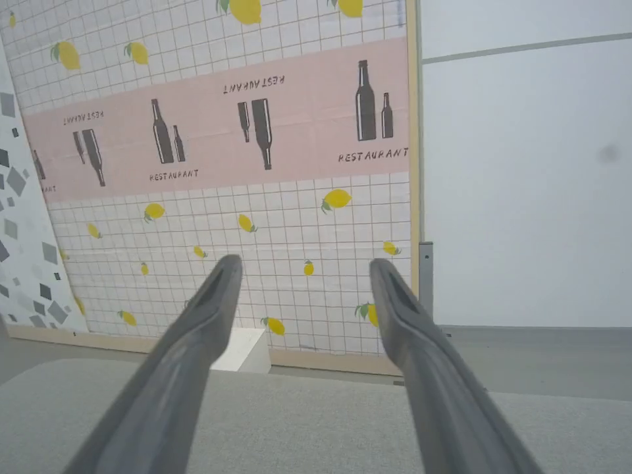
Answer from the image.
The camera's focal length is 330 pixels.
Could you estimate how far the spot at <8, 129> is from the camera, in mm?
1039 millimeters
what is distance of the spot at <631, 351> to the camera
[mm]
962 millimeters
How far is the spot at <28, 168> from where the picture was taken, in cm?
106.8 centimeters
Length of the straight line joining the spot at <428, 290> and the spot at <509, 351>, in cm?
30.0 centimeters
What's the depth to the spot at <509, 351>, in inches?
40.3 inches
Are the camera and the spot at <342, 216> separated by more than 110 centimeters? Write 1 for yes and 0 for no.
0
